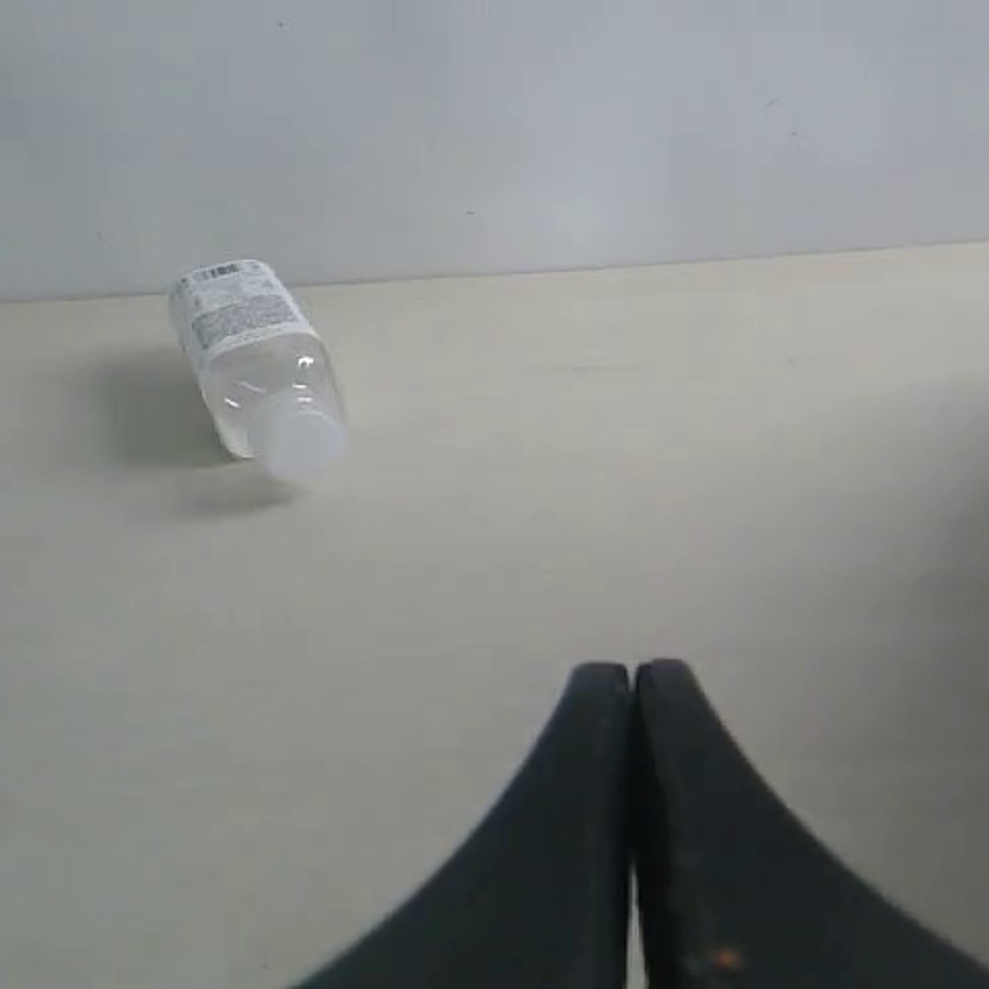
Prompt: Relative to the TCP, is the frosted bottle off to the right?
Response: no

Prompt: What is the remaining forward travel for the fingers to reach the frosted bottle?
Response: About 33.0 cm.

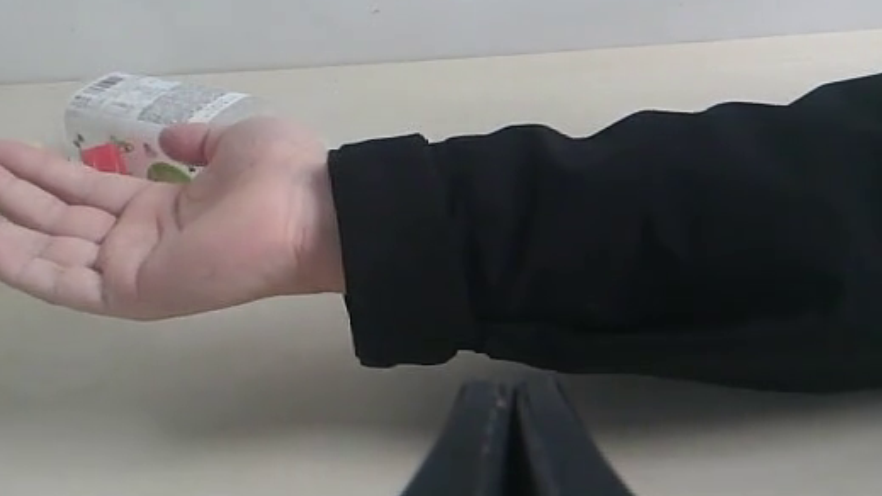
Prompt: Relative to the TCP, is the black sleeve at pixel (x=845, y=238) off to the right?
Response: yes

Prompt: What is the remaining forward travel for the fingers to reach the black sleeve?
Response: About 14.7 cm.

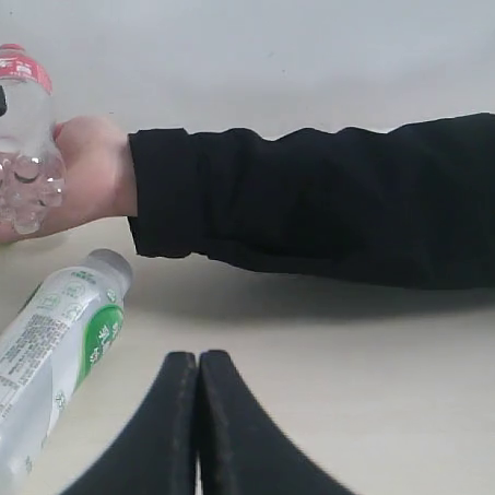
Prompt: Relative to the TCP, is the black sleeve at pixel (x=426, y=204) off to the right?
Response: yes

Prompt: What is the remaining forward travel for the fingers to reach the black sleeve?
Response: About 21.2 cm.

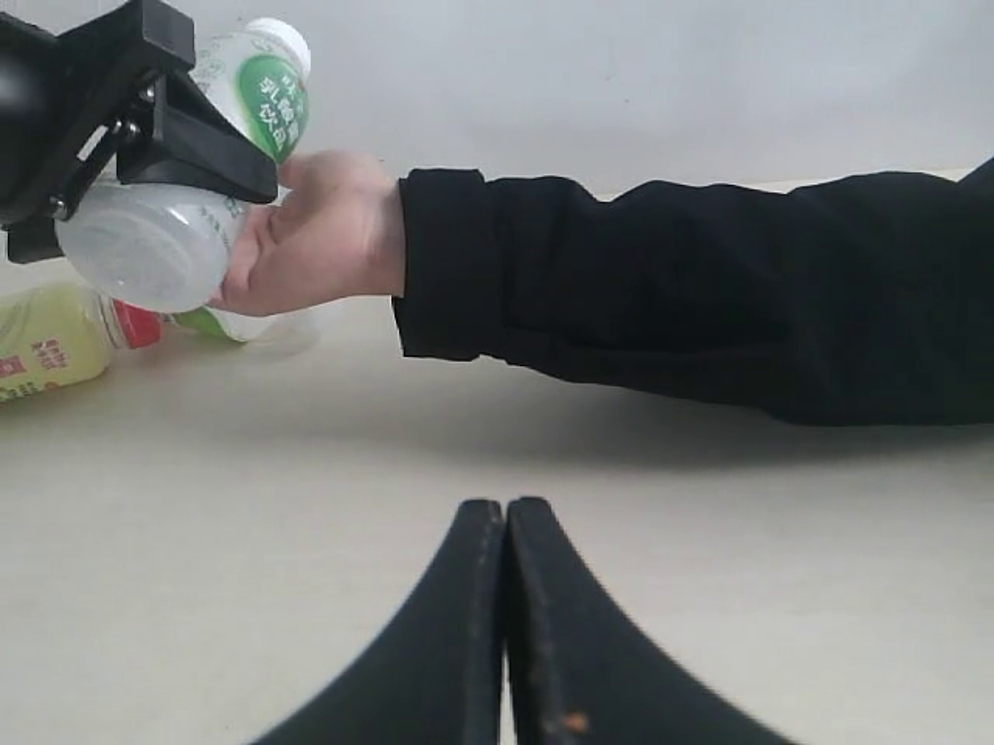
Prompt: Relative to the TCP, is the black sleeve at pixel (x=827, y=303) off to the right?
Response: yes

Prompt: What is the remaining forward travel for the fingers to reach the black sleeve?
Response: About 20.6 cm.

